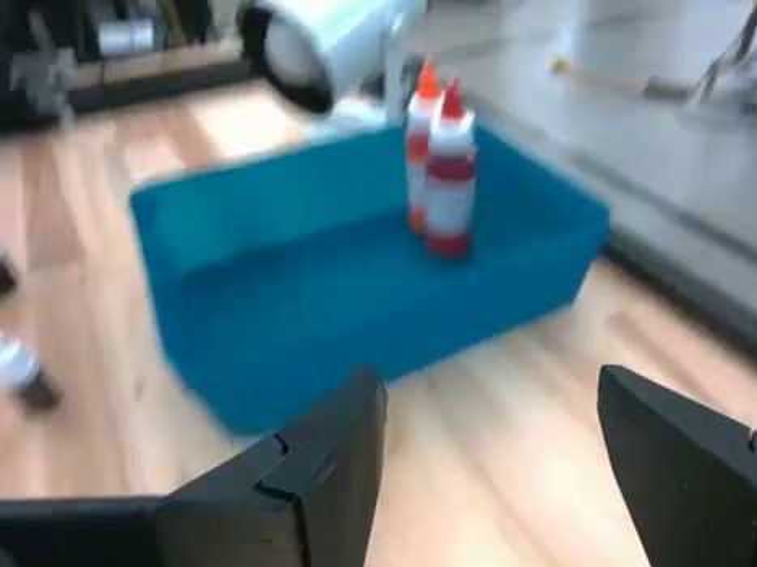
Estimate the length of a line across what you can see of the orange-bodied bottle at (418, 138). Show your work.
Physical size ~ 12.1 cm
Endpoints: (409, 226), (428, 60)
Apparent size = sqrt((428 - 409)**2 + (226 - 60)**2) = 167 px
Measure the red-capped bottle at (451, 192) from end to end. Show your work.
Physical size ~ 11.9 cm
Endpoints: (451, 85), (451, 256)
Apparent size = 256 - 85 = 171 px
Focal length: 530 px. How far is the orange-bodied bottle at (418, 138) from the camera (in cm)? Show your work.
Distance = focal length * physical size / apparent size = 530 * 12.1 / 167 = 38.4 cm
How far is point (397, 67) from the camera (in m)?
0.479
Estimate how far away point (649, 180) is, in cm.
217.1
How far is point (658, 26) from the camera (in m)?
3.720
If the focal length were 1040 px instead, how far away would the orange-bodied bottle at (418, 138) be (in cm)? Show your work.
Distance = focal length * physical size / apparent size = 1040 * 12.1 / 167 = 75.4 cm
